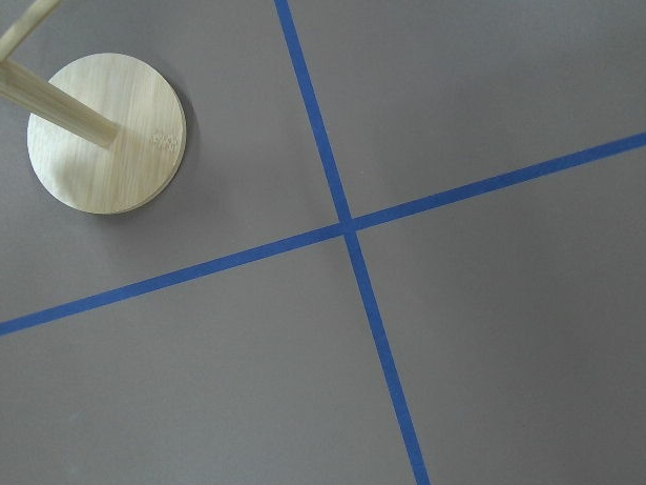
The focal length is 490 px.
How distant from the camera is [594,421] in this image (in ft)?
1.180

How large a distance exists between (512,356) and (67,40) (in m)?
0.436

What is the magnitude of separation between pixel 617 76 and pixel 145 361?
426mm

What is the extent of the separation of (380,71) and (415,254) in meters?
0.146

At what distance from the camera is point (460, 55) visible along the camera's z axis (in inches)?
15.05

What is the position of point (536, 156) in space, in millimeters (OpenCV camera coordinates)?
(163, -66, 374)

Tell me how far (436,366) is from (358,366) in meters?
0.059

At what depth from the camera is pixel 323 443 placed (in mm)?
371

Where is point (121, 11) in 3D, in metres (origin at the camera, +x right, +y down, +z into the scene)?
(-0.166, -0.190, 0.403)

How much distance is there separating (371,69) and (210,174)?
15.1 cm

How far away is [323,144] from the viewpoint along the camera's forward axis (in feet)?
1.264

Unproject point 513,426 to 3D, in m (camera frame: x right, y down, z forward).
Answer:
(0.142, 0.137, 0.363)

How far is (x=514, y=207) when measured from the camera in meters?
0.373

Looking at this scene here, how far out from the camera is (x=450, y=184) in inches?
14.84

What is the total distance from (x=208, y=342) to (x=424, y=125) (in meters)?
0.239

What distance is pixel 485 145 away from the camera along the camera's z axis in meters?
0.377

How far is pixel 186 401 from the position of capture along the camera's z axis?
38.0 cm

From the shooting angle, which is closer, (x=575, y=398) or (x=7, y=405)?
(x=575, y=398)

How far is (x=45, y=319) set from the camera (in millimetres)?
391
